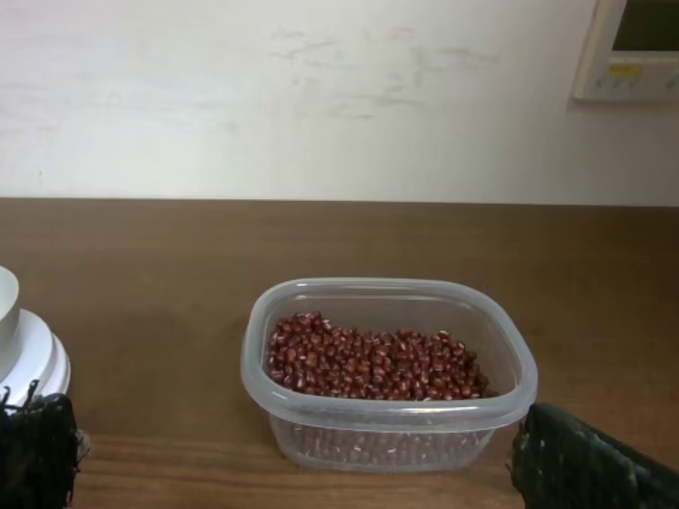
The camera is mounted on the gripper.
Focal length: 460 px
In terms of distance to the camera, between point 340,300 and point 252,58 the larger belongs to point 252,58.
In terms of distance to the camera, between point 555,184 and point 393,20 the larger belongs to point 555,184.
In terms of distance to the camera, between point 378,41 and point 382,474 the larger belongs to point 378,41.
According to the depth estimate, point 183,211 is 0.58m from the camera.
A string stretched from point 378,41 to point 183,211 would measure 0.32m.
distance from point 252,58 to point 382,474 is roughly 0.47m
